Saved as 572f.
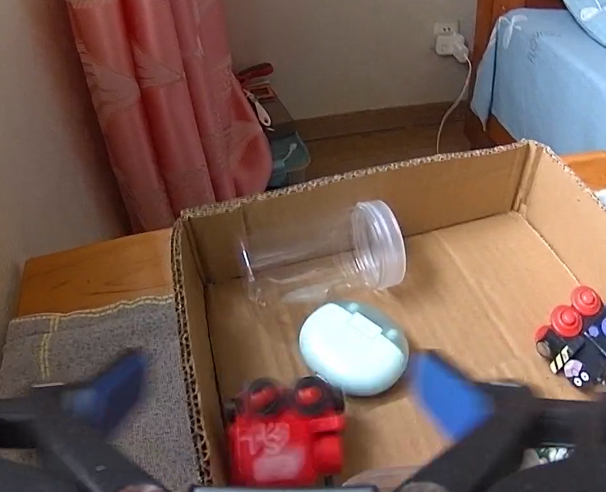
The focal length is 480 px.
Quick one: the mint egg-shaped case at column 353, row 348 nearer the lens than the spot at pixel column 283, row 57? yes
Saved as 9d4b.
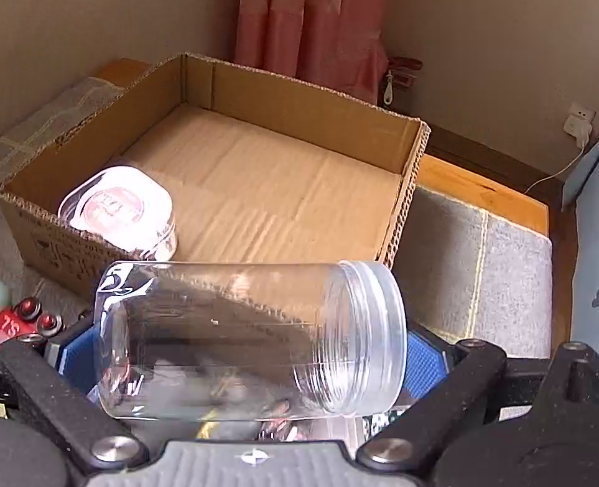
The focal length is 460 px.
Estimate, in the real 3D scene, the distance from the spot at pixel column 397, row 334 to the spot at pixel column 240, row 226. 0.255 m
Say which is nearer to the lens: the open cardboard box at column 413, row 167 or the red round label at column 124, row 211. the red round label
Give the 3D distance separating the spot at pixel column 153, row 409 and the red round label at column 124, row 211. 0.218 m
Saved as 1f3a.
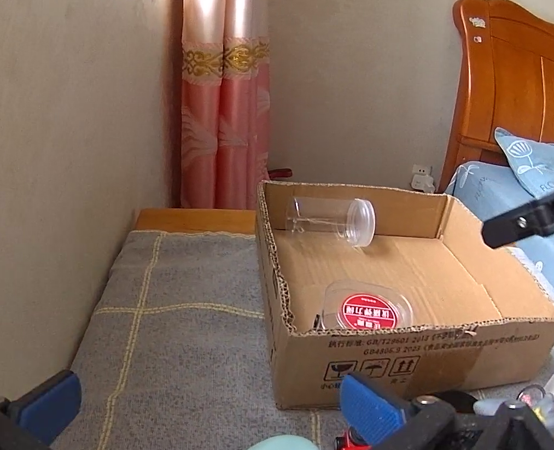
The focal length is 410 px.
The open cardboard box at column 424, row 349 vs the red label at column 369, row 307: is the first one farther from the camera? no
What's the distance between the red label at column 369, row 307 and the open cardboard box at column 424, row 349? 0.058 m
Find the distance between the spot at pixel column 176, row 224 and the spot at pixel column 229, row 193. 0.329 m
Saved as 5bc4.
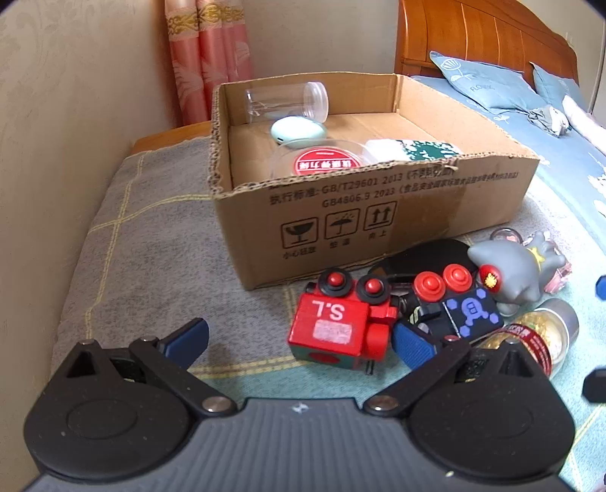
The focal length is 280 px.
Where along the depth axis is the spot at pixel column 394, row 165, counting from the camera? 0.134 m
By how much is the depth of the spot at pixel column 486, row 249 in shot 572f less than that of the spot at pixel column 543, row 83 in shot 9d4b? 0.886 m
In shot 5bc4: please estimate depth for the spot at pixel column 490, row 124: 0.205 m
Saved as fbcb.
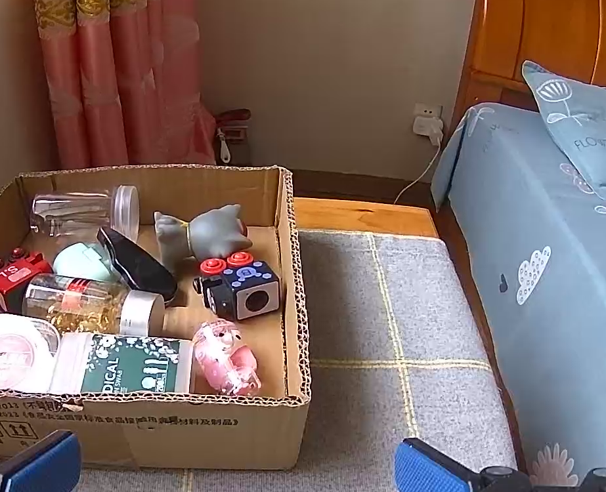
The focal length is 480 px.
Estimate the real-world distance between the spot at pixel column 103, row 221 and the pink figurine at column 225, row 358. 0.187 m
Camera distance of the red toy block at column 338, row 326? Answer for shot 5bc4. 0.133 m
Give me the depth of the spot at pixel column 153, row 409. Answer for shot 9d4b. 0.108 m
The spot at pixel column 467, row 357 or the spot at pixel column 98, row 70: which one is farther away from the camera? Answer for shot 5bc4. the spot at pixel column 98, row 70
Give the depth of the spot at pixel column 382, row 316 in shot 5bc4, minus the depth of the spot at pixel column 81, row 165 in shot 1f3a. -0.187 m
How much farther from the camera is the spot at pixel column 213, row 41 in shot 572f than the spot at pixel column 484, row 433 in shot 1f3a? 0.774 m
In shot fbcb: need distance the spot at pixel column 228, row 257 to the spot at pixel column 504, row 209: 0.809 m
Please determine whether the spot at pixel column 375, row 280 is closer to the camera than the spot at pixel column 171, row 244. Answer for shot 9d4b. yes
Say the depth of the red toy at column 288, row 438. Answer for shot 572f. 0.183 m
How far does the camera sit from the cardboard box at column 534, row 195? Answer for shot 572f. 0.327 m
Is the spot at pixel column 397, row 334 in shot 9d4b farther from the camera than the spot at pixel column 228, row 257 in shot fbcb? no
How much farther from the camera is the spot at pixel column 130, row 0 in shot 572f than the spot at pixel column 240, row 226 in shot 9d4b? 0.109 m
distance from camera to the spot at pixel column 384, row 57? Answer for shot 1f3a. 1.361 m
